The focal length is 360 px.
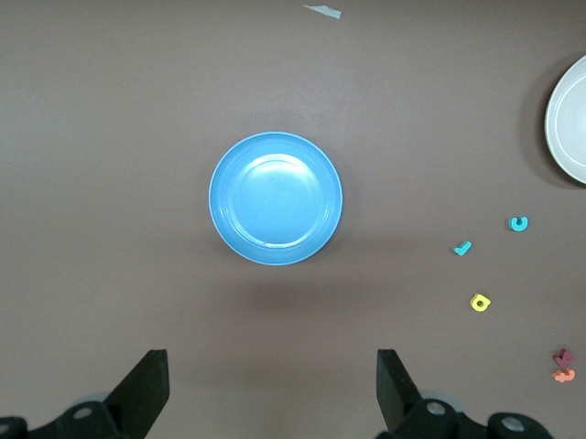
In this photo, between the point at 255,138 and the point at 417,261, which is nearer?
the point at 255,138

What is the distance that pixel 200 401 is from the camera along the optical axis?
23.53 inches

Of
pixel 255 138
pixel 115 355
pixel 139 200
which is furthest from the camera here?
pixel 115 355

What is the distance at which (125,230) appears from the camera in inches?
21.94

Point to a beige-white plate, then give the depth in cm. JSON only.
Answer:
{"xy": [572, 119], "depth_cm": 50.8}

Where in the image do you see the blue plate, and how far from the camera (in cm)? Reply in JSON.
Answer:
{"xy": [275, 198], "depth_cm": 53.7}

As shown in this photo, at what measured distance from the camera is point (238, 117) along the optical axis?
528 millimetres

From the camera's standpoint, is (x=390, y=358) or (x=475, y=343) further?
(x=475, y=343)

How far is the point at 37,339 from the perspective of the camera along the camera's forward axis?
58.8 centimetres

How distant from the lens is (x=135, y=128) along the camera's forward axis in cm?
53.4

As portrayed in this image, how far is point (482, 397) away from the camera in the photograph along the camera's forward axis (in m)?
0.585

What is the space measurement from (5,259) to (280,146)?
0.482 metres

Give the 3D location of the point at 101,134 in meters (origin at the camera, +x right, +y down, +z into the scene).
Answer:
(-0.296, -0.135, 0.536)

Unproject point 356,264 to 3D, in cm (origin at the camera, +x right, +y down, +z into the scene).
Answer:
(9.5, 6.5, 55.6)

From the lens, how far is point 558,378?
57.3 cm

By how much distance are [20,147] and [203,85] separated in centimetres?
30.2

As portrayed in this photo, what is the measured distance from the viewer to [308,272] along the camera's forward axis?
559 millimetres

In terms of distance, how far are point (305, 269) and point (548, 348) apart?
41.5 centimetres

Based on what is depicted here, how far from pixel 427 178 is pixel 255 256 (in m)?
0.285
